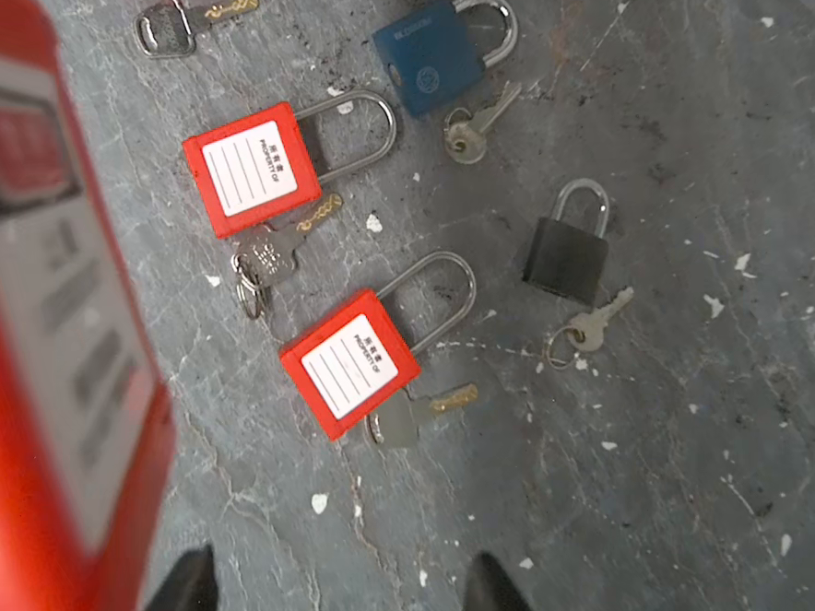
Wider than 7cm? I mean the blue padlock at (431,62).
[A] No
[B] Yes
[A] No
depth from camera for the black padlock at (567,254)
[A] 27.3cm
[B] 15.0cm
[A] 27.3cm
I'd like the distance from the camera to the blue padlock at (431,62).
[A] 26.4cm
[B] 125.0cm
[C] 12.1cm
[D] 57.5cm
[A] 26.4cm
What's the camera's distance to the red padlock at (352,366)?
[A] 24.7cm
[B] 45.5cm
[A] 24.7cm
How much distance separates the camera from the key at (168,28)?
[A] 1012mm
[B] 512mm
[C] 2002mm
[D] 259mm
[D] 259mm
